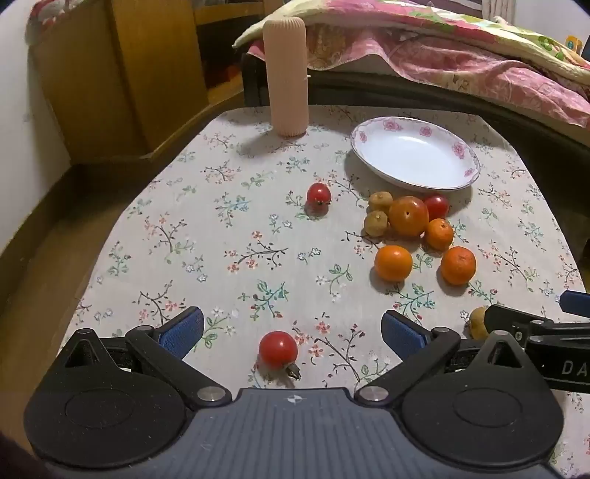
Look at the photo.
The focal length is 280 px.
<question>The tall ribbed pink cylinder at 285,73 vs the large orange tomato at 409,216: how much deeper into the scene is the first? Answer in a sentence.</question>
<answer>Relative to the large orange tomato at 409,216, the tall ribbed pink cylinder at 285,73 is further back by 0.077 m.</answer>
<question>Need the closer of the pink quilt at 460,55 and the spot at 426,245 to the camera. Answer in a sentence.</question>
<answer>Checking the pink quilt at 460,55 against the spot at 426,245, the one with less depth is the spot at 426,245.</answer>
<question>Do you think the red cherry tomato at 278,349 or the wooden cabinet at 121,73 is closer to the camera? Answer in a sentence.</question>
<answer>Of the two, the red cherry tomato at 278,349 and the wooden cabinet at 121,73, the one nearest the camera is the red cherry tomato.</answer>
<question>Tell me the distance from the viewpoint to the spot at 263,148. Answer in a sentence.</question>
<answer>Seen from the camera, the spot at 263,148 lies at a depth of 0.385 m.</answer>
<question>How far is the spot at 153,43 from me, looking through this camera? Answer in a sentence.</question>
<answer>In camera coordinates, the spot at 153,43 has a depth of 0.516 m.</answer>
